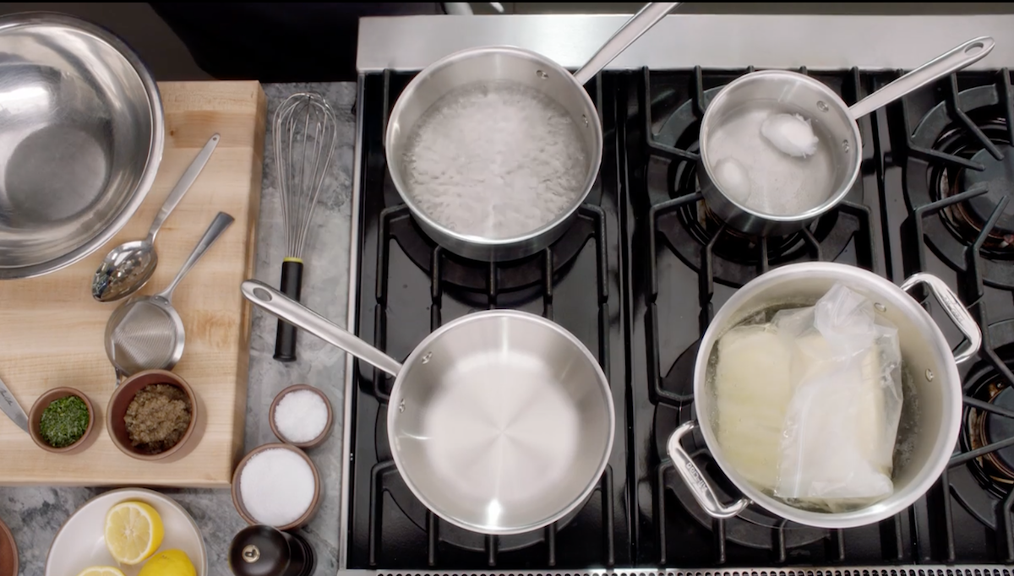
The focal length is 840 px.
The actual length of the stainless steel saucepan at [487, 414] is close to 16.3 inches.
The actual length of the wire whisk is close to 12.2 inches.
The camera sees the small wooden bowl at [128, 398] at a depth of 34.3 inches.
